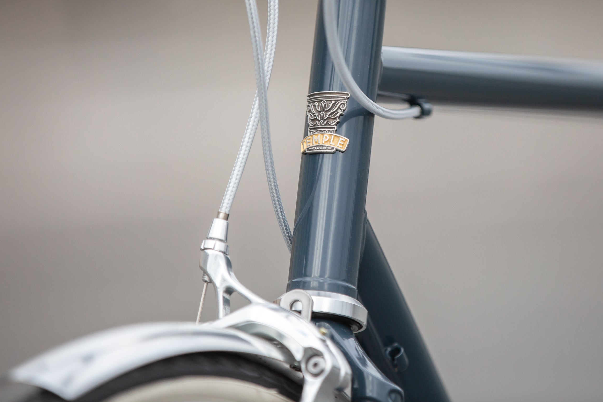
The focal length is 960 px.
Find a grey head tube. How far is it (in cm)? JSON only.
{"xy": [349, 167], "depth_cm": 51.2}
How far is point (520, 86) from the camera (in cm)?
65.5
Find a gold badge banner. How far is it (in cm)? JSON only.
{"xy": [324, 143], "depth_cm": 51.3}
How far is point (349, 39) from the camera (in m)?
0.52
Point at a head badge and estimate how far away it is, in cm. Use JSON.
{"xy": [324, 122], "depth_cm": 51.7}
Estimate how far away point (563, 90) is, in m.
0.68
